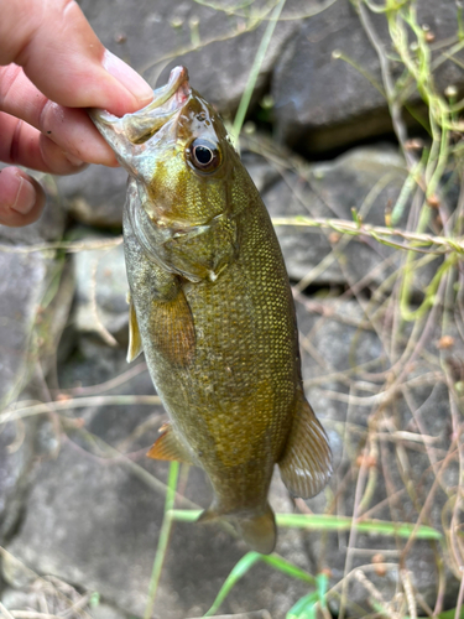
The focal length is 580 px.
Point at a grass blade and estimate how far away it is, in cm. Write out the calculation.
Location: (335, 524)
Opposite edges: (172, 511), (442, 536)
Apparent size = √((442 - 172)² + (536 - 511)²) = 271 px
Real size ≈ 20.0 cm
Depth = focal length · real size / apparent size = 580 · 20.0 / 271 = 42.8 cm
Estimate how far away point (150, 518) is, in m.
0.488
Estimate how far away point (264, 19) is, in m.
0.515
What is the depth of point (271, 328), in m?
0.285
